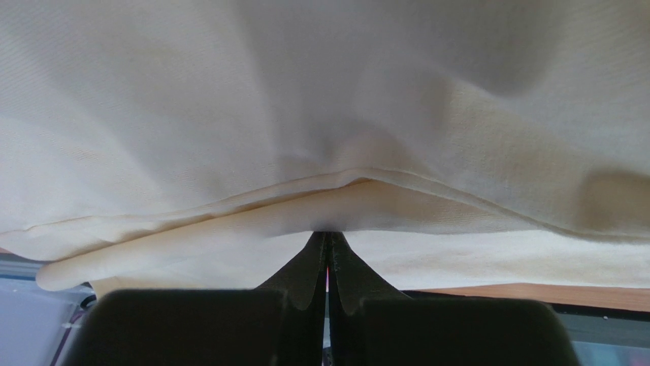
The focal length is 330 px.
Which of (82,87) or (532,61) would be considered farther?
(82,87)

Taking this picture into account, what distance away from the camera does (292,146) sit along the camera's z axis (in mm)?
107

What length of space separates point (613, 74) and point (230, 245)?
0.475 ft

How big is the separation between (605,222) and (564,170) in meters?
0.03

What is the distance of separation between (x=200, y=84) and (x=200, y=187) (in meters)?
0.05

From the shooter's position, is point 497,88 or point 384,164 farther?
point 384,164

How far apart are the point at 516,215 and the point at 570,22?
0.229 feet

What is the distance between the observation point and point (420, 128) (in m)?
0.09

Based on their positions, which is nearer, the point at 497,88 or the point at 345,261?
the point at 497,88

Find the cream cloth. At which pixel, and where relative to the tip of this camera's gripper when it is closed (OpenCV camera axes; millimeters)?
[229, 114], offset (-30, -41, -50)

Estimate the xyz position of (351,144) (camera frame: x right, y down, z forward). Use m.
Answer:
(0.007, -0.013, 0.103)

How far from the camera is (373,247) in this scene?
15.9 centimetres

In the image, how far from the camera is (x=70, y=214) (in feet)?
0.54

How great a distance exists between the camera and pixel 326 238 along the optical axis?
12.4 centimetres

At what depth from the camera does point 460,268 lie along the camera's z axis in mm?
167

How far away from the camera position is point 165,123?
0.10m

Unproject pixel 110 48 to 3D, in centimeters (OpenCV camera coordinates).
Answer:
(-5.7, -3.6, 8.5)

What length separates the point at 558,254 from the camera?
14.7 centimetres
